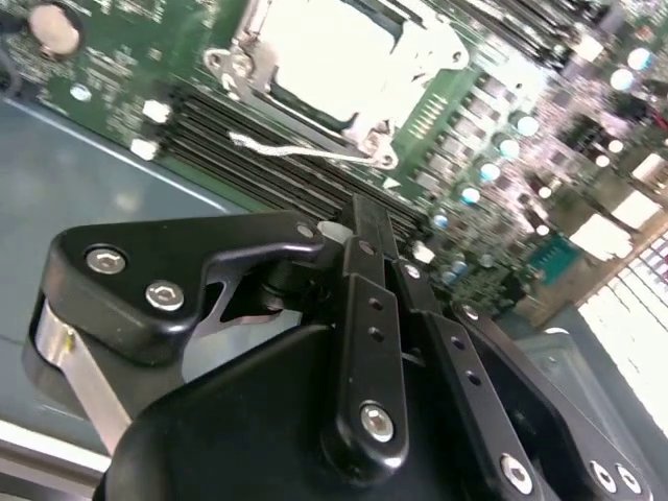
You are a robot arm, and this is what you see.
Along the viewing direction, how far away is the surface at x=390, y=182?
0.216 m

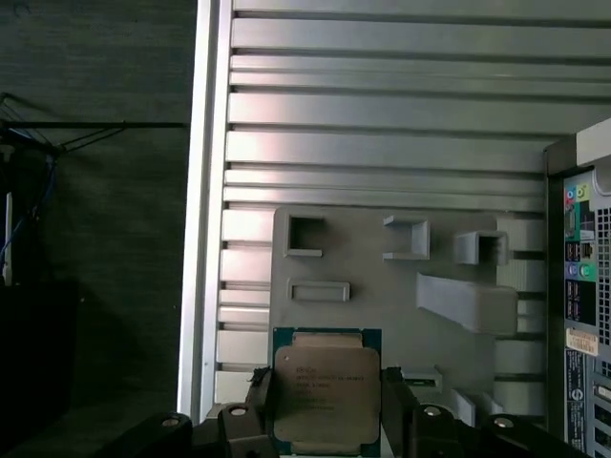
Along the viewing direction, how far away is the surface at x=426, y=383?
0.338 m

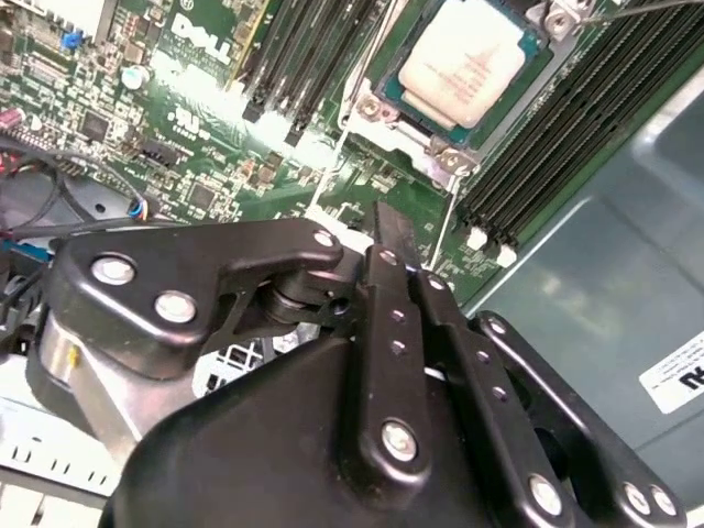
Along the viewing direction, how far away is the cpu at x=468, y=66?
0.184 m

